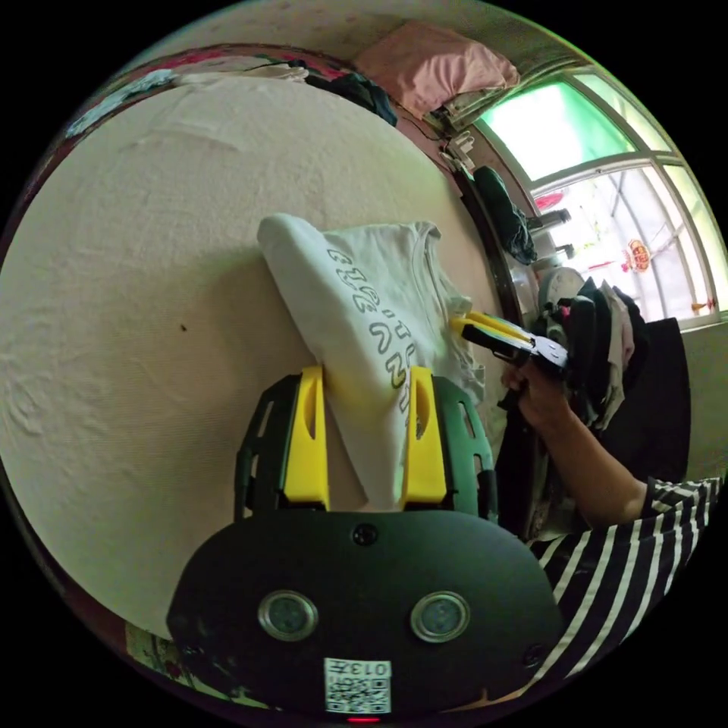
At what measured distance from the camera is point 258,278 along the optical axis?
0.115 metres

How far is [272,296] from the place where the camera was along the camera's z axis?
0.120 metres

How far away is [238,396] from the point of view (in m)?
0.104

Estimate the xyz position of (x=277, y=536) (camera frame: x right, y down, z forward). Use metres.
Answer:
(-0.024, 0.044, 0.042)

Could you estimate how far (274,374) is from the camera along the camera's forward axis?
0.118m

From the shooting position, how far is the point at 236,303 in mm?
105

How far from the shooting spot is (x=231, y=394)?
0.335ft

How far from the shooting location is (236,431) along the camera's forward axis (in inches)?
3.96

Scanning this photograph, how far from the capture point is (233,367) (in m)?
0.103

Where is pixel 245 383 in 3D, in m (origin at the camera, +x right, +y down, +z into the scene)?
(-0.069, 0.007, 0.107)

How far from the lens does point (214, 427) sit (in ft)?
0.318

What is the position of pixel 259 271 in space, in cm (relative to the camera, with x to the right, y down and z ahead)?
(-6.9, -6.2, 11.6)
